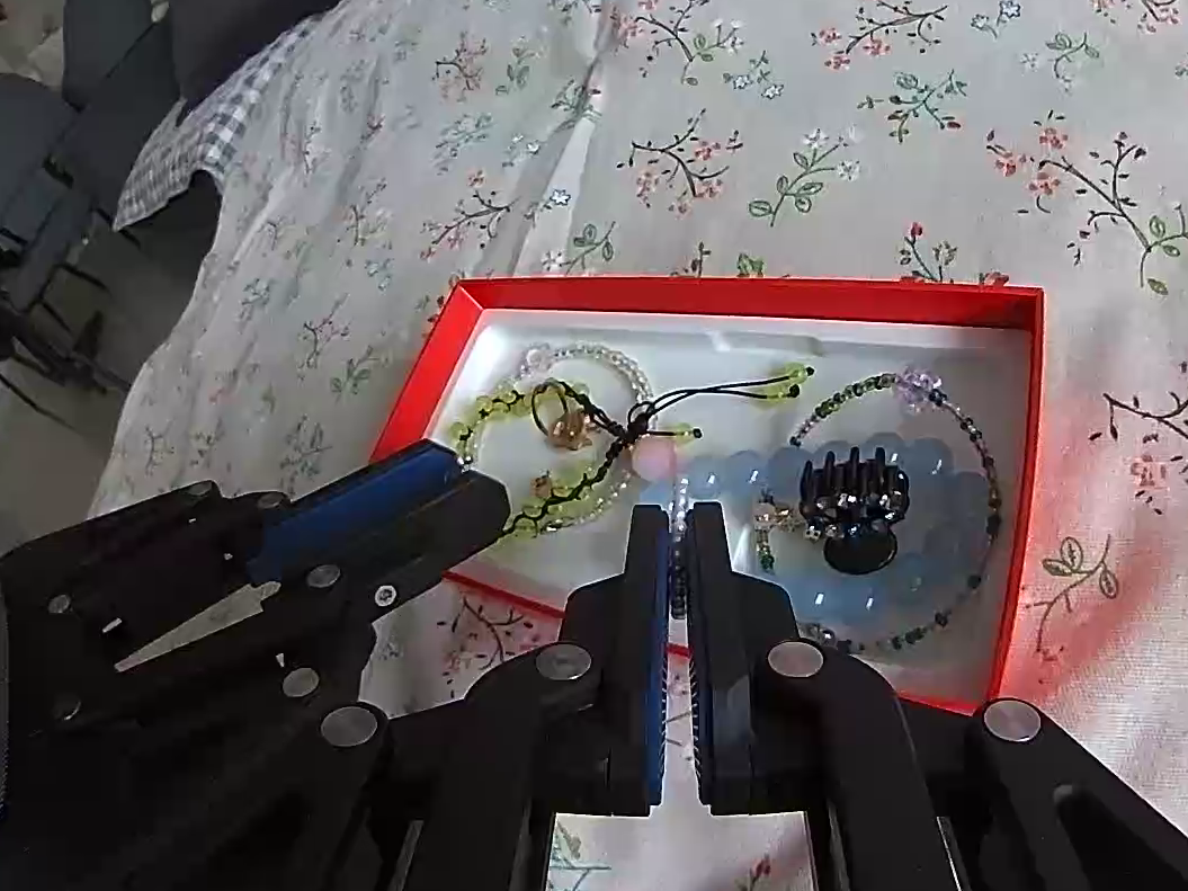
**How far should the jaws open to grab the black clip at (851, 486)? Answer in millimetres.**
23 mm.

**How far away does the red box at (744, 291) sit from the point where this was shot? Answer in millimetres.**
175 mm.

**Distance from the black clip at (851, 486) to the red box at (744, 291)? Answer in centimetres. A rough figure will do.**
6 cm.

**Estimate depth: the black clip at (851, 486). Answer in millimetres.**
138 mm.

